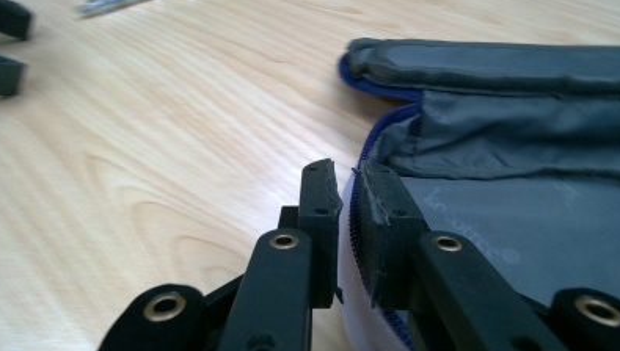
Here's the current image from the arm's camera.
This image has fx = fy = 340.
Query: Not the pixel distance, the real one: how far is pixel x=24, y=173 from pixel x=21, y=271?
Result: 60 mm
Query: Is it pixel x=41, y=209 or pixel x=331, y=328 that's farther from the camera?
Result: Pixel x=41, y=209
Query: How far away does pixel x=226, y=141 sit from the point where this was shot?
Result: 191 mm
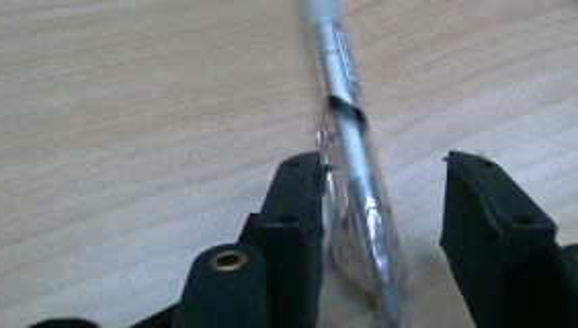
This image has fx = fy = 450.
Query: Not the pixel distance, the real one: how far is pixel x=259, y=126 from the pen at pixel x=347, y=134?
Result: 29 mm
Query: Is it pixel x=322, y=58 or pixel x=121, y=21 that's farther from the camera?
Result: Pixel x=121, y=21
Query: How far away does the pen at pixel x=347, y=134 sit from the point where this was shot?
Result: 122 mm
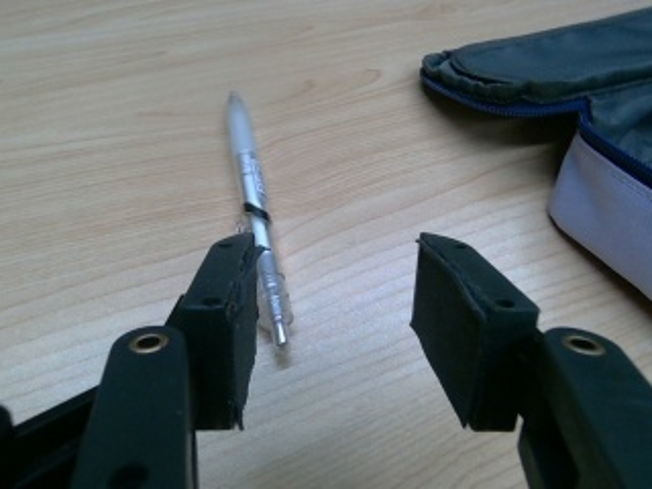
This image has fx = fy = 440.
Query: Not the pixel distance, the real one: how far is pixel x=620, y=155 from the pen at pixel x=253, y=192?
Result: 141 mm
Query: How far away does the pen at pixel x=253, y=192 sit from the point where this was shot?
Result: 184 mm
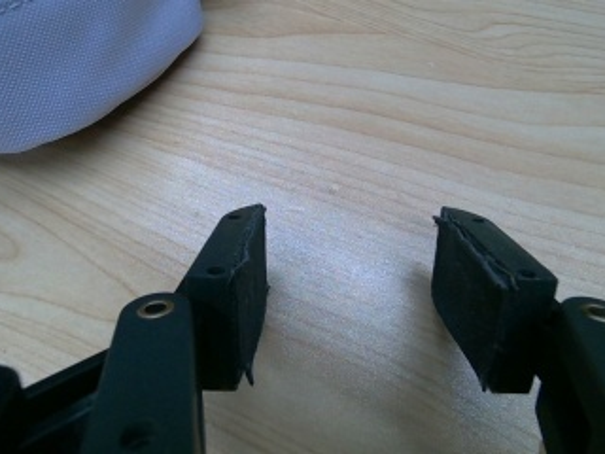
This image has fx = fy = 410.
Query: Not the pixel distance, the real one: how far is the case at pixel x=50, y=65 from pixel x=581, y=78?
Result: 171 mm
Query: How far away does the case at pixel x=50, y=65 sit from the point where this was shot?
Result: 106 mm
